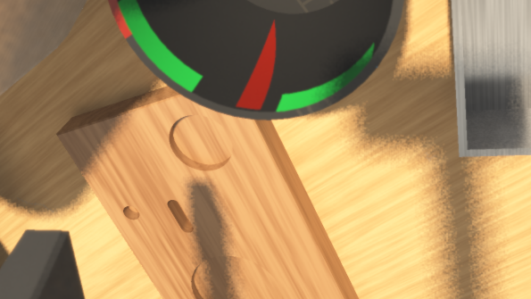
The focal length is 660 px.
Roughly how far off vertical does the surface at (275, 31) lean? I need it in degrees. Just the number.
17

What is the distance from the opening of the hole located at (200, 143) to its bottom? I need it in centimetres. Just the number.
0.4

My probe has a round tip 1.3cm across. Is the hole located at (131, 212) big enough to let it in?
No.

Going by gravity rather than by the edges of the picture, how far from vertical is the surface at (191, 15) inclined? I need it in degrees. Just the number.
11

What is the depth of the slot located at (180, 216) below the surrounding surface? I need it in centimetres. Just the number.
0.6

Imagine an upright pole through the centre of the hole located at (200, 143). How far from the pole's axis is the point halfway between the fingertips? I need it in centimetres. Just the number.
6.0

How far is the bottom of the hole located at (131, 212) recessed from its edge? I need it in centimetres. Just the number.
0.4

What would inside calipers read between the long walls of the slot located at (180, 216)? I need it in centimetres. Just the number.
0.5

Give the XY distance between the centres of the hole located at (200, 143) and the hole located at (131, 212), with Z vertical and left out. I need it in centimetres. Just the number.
4.1

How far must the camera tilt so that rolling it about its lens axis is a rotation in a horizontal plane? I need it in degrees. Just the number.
36

